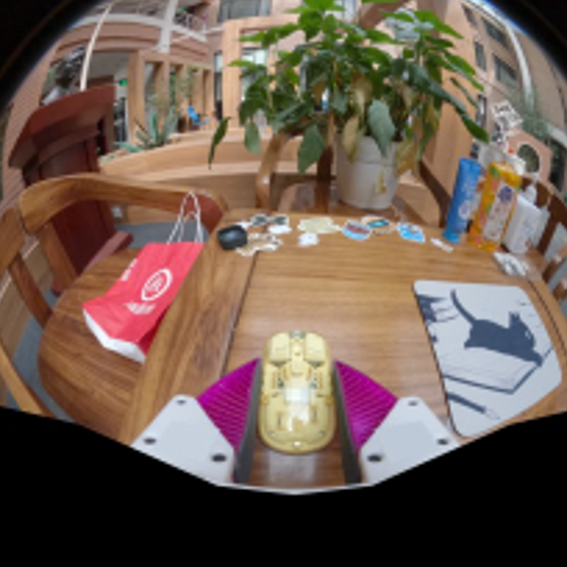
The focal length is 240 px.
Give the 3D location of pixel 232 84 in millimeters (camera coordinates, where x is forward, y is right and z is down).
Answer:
(3174, -983, -3537)

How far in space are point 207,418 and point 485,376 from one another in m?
0.258

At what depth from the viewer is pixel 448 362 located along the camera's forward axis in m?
0.192

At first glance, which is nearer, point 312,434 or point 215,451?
point 215,451

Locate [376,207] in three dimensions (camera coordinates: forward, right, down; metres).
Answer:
(0.788, 0.329, -0.270)

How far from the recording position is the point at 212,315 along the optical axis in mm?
246

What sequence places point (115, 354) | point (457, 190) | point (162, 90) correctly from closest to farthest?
point (457, 190)
point (115, 354)
point (162, 90)

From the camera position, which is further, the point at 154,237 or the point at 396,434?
the point at 154,237

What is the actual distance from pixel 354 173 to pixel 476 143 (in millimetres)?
6155

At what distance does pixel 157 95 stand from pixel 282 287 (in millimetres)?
6216

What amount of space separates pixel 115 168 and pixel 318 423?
101.12 inches

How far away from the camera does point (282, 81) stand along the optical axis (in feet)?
2.319

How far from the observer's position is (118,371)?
35.2 cm

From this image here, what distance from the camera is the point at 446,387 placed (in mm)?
172

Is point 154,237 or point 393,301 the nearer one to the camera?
point 393,301

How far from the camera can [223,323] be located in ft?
0.781

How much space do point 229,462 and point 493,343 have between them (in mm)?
300

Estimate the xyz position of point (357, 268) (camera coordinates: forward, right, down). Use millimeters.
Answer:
(307, 96, -20)

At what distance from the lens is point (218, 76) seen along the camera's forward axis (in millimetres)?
4482

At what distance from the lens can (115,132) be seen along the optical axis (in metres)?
4.259

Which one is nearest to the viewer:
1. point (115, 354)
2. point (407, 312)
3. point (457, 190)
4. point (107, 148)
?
point (407, 312)

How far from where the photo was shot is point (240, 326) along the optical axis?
239 millimetres

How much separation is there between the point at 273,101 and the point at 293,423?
951mm
